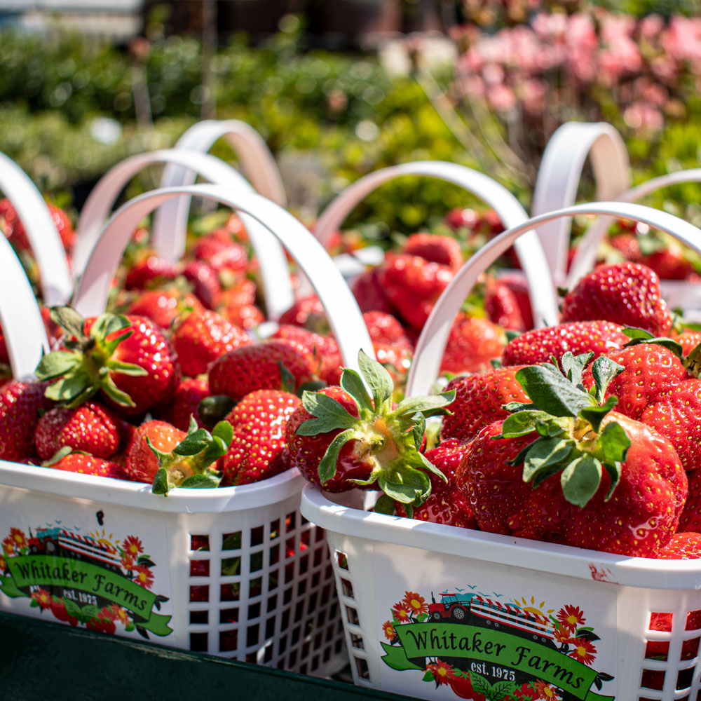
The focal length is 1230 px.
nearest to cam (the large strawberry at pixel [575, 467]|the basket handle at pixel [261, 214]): the large strawberry
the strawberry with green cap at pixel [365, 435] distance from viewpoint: 40.1 cm
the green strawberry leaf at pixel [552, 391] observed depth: 36.2 cm
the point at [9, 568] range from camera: 46.3 cm
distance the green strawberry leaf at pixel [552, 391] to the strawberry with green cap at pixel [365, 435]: 6.9 cm
